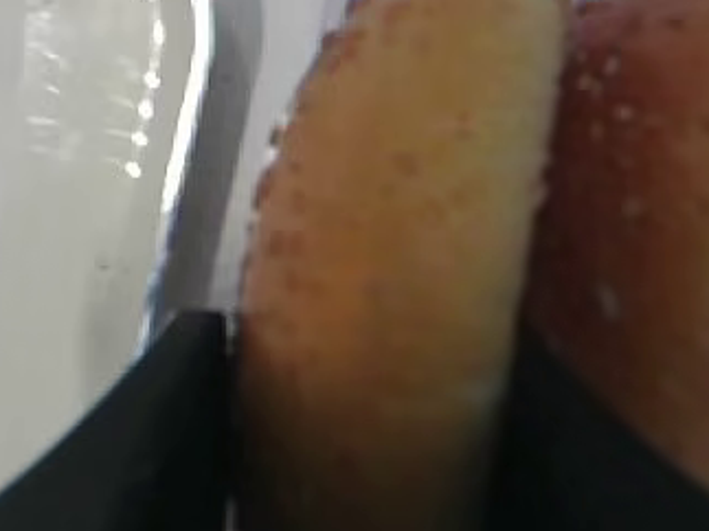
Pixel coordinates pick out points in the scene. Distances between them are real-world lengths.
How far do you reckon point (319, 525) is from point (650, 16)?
79 mm

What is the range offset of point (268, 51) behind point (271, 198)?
99 mm.

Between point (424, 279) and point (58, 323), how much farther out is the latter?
Point (58, 323) sits 118 mm further back.

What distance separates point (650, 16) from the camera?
The depth is 137 mm.

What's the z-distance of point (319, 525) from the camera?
It's about 99 mm away.

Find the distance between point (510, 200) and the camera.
The camera is 96 mm from point (510, 200).

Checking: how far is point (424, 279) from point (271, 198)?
19 mm or so.

